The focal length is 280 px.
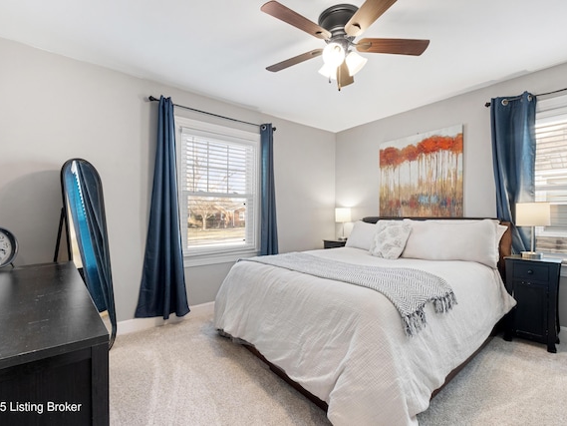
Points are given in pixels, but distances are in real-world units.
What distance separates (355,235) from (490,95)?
83.4 inches

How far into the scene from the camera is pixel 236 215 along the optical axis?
3.67 metres

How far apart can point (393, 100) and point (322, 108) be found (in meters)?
0.87

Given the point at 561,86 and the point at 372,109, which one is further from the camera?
the point at 372,109

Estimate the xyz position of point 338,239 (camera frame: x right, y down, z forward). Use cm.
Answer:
(90, 44, 455)

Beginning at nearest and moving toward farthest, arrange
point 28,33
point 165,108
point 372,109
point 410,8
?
point 410,8
point 28,33
point 165,108
point 372,109

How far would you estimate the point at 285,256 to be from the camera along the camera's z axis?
2633mm

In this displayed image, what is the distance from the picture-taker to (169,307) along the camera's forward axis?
297 cm

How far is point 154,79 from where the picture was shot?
9.62 ft

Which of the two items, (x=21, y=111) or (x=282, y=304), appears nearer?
(x=282, y=304)

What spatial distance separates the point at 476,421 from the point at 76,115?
12.2 feet

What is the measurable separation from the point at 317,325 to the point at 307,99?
8.84ft

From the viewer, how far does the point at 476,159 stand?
10.1 feet

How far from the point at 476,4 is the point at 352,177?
8.99 ft

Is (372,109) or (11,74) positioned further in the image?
(372,109)

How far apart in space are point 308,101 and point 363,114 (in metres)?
0.91

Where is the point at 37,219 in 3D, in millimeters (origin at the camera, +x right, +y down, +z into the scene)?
(-2055, 58, 2384)

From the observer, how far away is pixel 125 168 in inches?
111

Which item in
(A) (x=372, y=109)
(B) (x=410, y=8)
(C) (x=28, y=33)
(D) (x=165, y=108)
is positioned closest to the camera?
(B) (x=410, y=8)

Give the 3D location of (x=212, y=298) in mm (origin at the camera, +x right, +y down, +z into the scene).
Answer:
(-855, 1040, 3417)

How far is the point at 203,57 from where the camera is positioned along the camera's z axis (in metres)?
2.52

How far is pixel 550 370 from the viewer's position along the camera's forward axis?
2038mm

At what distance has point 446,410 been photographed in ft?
5.38
